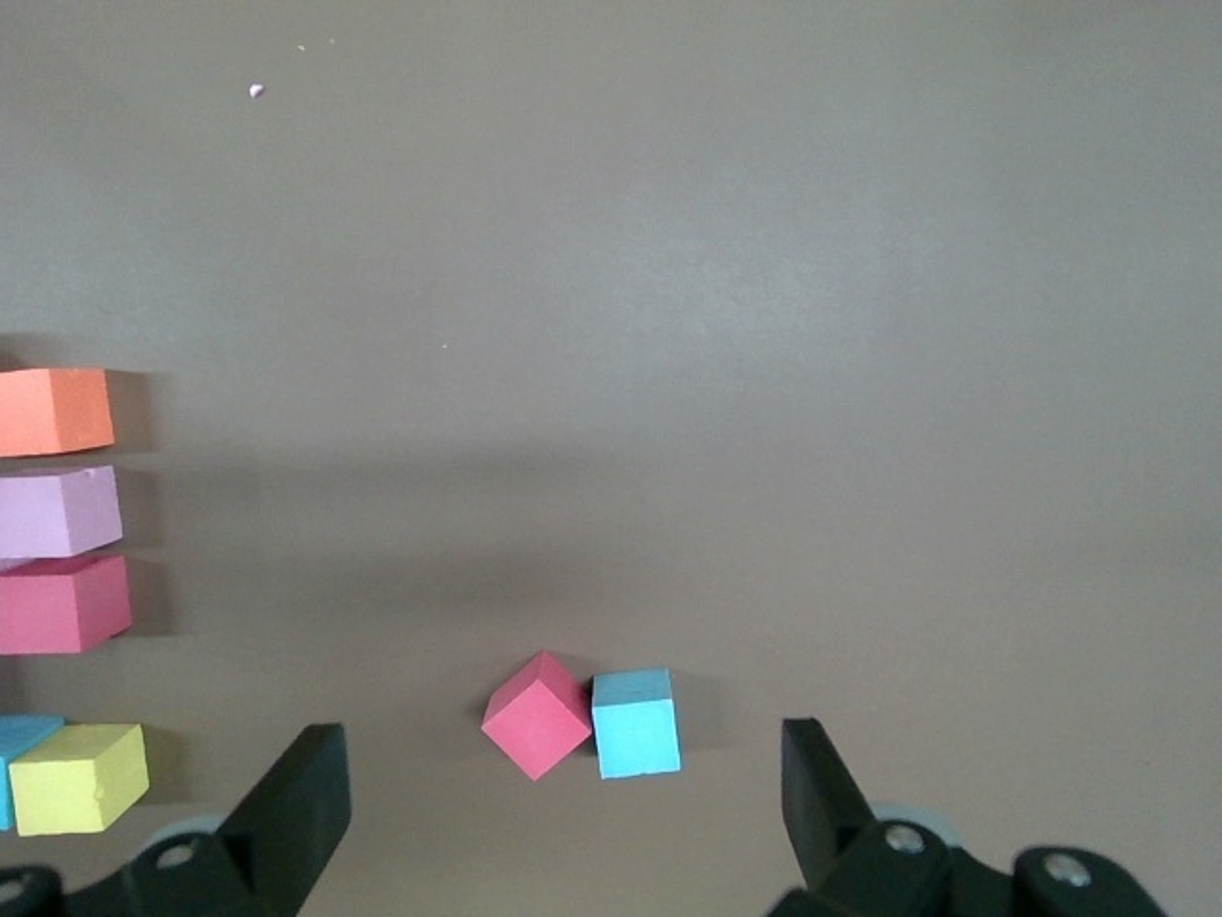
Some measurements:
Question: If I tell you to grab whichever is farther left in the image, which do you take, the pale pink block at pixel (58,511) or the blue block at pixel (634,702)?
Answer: the pale pink block

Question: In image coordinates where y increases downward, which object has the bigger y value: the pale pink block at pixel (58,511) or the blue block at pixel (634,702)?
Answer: the blue block

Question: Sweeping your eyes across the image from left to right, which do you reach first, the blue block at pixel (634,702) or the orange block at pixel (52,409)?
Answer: the orange block

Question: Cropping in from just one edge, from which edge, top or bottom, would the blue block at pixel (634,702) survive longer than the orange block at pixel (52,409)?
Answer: top

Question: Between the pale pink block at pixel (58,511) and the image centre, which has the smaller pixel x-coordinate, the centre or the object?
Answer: the object

